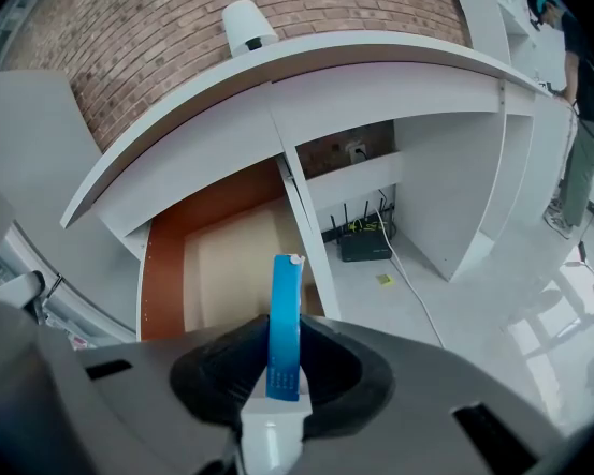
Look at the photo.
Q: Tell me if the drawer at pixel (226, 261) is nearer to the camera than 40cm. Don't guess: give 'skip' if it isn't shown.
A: Yep.
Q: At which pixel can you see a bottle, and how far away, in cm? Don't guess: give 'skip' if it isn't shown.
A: skip
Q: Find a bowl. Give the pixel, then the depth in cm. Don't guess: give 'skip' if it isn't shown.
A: skip
